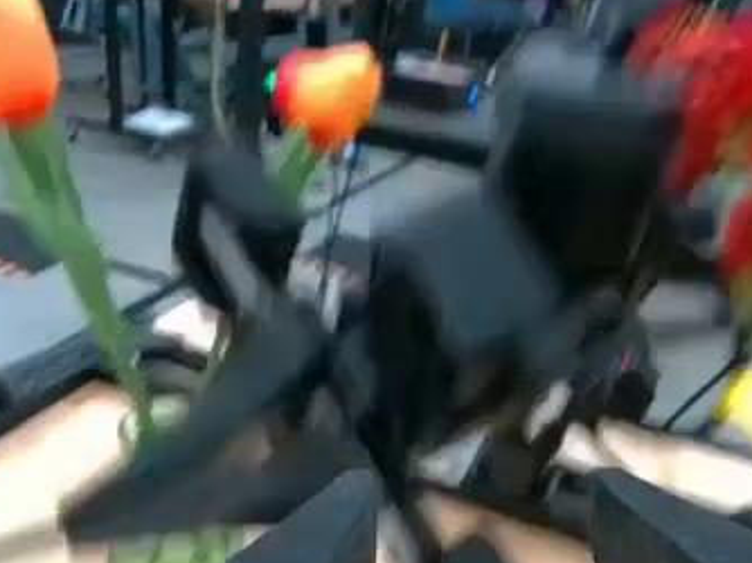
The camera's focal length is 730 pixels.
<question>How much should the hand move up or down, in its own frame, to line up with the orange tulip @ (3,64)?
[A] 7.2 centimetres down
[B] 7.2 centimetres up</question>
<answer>B</answer>
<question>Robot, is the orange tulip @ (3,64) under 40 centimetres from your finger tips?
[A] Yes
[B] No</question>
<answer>A</answer>
